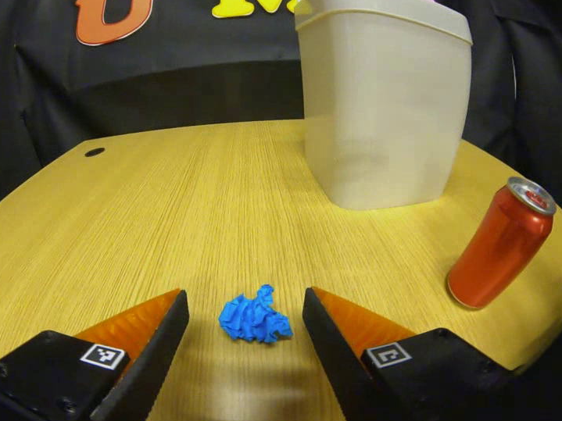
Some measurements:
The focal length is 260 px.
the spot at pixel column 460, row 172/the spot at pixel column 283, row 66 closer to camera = the spot at pixel column 460, row 172
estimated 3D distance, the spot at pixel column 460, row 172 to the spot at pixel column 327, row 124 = 0.330 meters
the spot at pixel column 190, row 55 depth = 0.477 meters
